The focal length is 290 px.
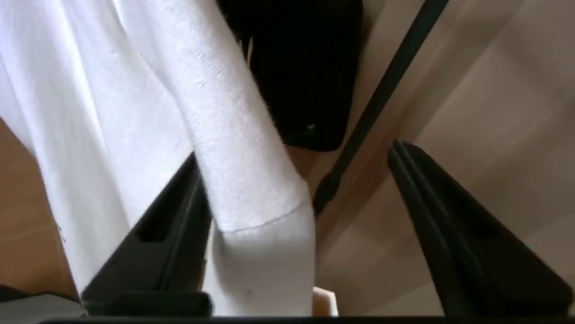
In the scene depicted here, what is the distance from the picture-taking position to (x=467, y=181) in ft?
1.75

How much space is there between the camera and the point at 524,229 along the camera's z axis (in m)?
0.49

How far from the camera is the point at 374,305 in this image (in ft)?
3.24
